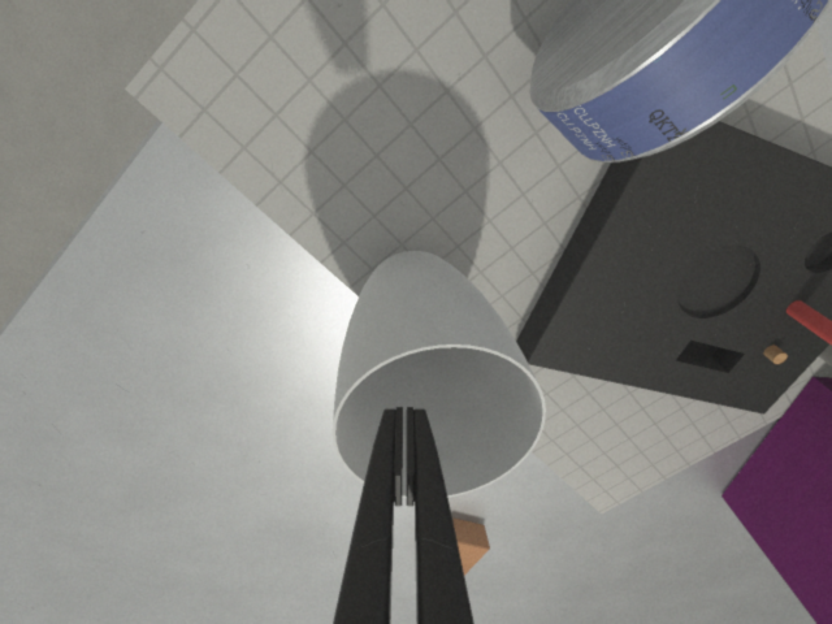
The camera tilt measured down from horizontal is 57°.
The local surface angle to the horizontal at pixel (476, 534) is 90°.
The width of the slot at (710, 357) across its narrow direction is 15 mm.
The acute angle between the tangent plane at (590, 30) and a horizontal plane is 90°.
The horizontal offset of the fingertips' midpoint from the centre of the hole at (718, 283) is 169 mm.
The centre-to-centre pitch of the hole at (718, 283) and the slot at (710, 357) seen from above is 50 mm.
